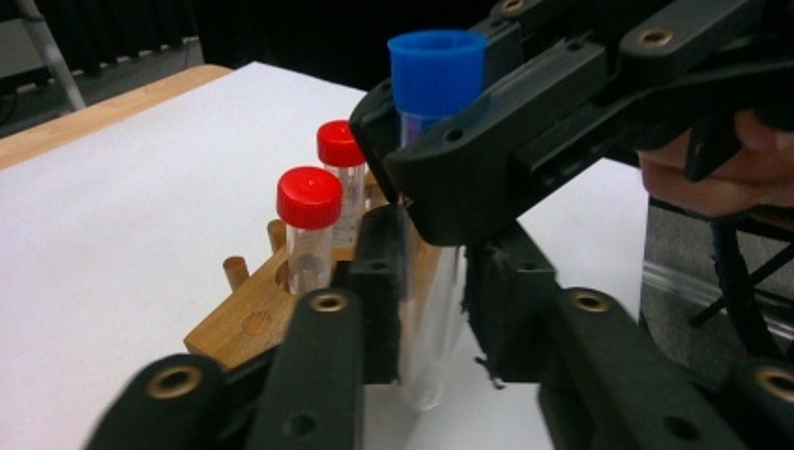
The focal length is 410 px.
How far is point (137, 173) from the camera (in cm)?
35.1
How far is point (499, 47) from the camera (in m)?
0.102
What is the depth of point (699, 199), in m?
0.139
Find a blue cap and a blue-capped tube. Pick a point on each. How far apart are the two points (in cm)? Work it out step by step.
Blue cap: pixel (454, 51), depth ≈ 6.1 cm
Blue-capped tube: pixel (431, 85), depth ≈ 6.3 cm
Gap in the image plane ≈ 0.5 cm
Depth gap = 6.3 − 6.1 = 0.2 cm
Straight-line distance = √(gap in the image plane² + depth gap²) = √(0.5² + 0.2²) = 0.5 cm
